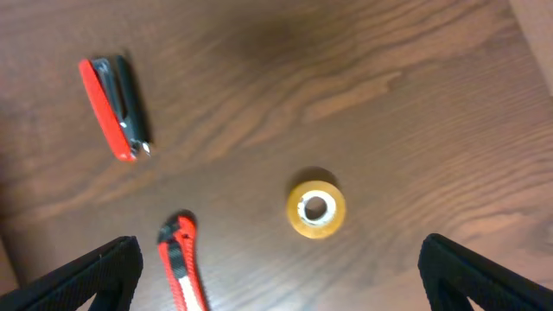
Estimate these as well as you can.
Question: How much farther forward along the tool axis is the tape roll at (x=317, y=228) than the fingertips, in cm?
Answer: 14.2 centimetres.

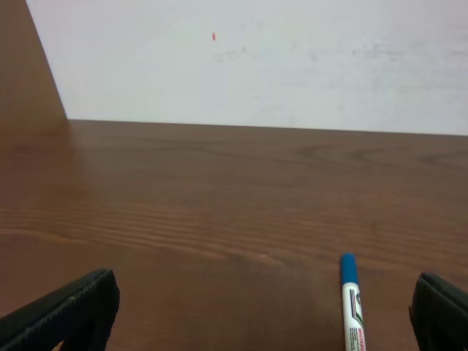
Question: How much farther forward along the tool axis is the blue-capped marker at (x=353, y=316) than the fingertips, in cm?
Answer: 10.5 centimetres.

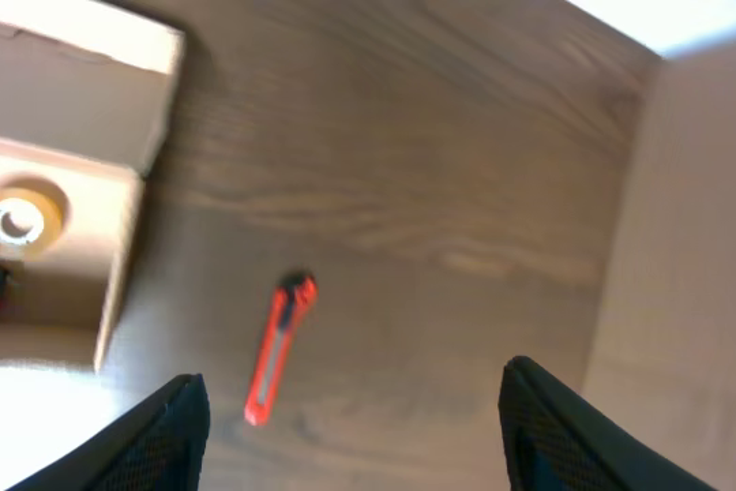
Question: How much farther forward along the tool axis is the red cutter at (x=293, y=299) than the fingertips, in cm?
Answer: 29.8 centimetres.

